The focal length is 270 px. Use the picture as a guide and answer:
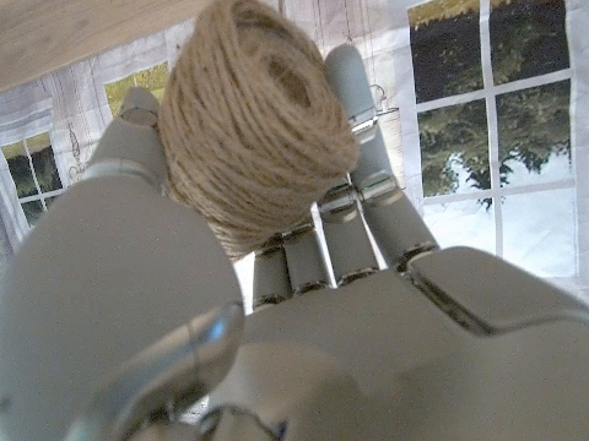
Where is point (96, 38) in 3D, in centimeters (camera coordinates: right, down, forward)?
(-34.3, -29.0, 43.8)

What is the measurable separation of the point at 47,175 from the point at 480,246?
0.87 m

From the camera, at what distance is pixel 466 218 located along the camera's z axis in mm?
423

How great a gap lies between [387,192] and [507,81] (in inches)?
15.83

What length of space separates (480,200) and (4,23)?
0.72 meters

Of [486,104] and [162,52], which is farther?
[162,52]

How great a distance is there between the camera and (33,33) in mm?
386

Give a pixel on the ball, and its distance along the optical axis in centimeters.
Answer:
(255,123), 7.8 centimeters

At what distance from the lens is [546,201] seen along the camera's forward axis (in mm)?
405

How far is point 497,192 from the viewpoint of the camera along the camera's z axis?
412mm

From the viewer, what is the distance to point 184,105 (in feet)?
0.27

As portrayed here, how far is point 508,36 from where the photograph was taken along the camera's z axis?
0.39 metres

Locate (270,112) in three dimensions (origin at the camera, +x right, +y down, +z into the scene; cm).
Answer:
(-0.7, -2.8, 7.8)

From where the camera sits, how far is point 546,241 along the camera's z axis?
0.41 metres

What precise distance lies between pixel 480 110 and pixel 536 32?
0.320 ft

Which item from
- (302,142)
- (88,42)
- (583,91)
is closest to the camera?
(302,142)

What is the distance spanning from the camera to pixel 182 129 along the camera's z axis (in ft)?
0.27

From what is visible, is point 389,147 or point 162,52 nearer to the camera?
point 389,147
